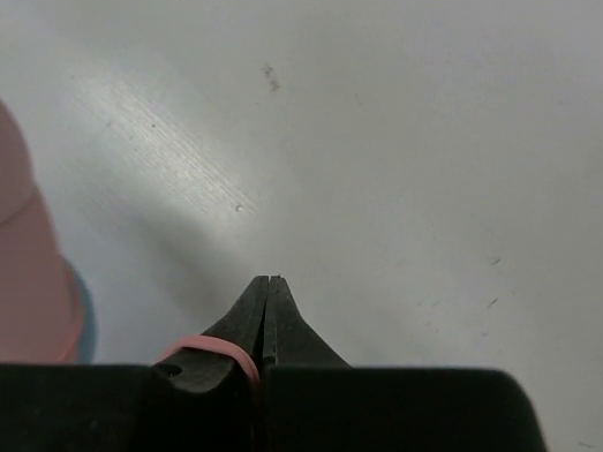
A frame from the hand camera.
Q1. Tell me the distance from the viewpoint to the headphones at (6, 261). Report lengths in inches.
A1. About 6.2 in

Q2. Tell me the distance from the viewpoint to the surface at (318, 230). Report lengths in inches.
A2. About 15.9 in

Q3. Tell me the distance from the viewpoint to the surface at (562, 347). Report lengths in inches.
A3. About 15.9 in

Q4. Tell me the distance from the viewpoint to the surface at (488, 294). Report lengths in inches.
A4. About 15.9 in

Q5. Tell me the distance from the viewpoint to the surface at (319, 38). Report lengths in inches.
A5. About 16.3 in

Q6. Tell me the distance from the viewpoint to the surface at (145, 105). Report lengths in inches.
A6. About 15.9 in

